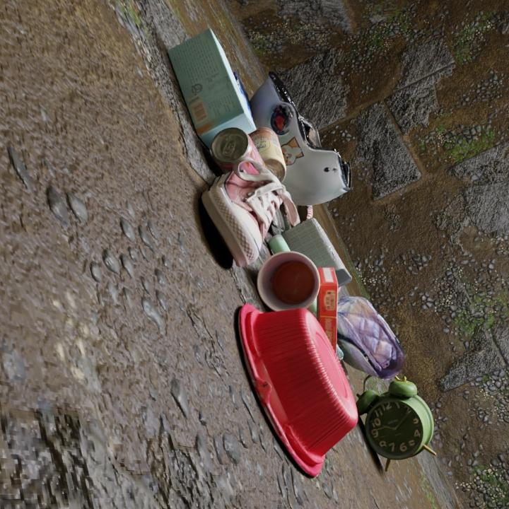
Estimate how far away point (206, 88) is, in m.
0.916
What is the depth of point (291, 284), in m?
0.821
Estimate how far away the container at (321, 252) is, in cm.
114.3
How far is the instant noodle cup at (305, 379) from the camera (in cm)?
68.3
